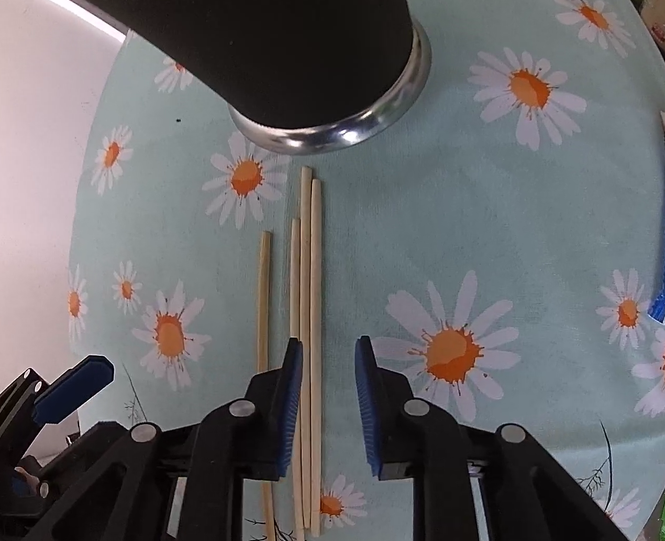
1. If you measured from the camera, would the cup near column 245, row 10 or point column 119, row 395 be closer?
the cup near column 245, row 10
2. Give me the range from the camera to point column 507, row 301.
12.1 cm
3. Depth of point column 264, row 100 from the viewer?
11.9 cm
